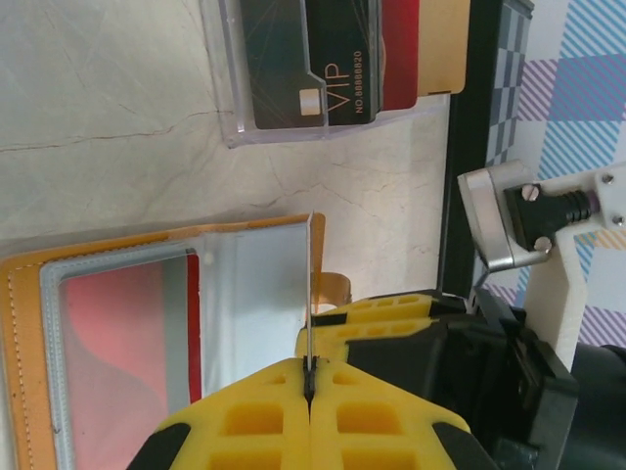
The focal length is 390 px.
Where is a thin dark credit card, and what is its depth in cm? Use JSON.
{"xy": [342, 44], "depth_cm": 15.8}
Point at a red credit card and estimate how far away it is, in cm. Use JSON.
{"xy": [401, 14], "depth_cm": 18.0}
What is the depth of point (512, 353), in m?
0.137
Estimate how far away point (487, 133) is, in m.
0.418
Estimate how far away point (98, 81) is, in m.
0.129
